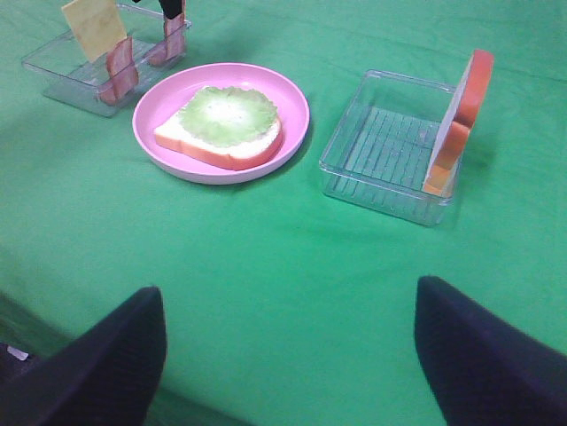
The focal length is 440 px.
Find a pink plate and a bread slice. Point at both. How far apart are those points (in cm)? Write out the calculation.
Pink plate: pixel (172, 92), depth ≈ 56.9 cm
Bread slice: pixel (236, 135), depth ≈ 49.8 cm
Gap across the image ≈ 11.0 cm
Depth gap = 56.9 - 49.8 = 7.1 cm
Total distance = √(gap across the image² + depth gap²) = √(11.0² + 7.1²) = 13.1 cm
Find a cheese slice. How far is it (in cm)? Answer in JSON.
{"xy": [93, 19], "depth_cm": 53.8}
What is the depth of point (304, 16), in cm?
73.8
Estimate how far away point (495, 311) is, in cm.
38.8
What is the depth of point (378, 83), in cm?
57.0
